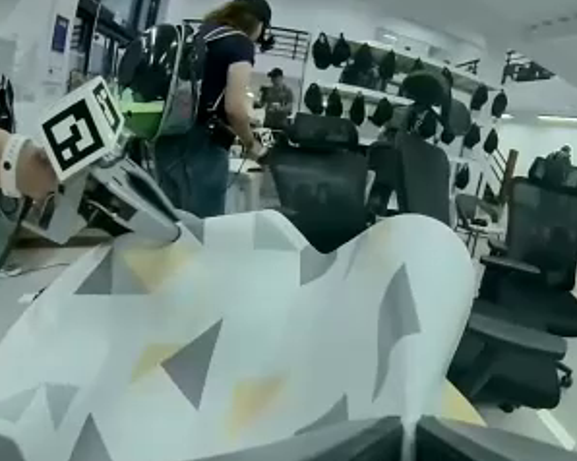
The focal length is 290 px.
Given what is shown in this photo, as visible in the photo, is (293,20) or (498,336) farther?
(293,20)

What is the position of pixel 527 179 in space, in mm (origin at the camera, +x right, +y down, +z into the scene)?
(1235, -330, 1211)

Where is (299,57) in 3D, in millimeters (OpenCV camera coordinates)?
(21, -4665, 7745)

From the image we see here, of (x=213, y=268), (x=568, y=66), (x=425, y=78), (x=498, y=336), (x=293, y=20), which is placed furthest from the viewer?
(x=293, y=20)

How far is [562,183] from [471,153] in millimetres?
1664

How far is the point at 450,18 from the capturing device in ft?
9.213

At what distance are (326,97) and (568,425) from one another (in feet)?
9.070

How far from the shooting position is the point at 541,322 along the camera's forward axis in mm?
772

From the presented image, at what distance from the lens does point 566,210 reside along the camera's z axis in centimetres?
107.1

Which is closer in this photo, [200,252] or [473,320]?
[200,252]

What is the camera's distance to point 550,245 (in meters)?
1.099

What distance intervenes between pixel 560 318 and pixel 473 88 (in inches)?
101.96

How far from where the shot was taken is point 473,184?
2.730 metres

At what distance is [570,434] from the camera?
0.653 meters

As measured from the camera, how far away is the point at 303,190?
145.3cm

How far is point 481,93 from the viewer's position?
7.608 feet

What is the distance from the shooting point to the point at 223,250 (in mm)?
366

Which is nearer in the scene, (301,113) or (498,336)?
(498,336)

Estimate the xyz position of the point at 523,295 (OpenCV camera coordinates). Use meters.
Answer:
(1.030, 0.277, 0.991)

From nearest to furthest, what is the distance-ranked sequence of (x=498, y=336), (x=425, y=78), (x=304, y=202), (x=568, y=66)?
(x=498, y=336) → (x=425, y=78) → (x=304, y=202) → (x=568, y=66)

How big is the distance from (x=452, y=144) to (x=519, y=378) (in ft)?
8.613

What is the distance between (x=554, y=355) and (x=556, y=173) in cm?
128.9

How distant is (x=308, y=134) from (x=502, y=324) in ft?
4.080
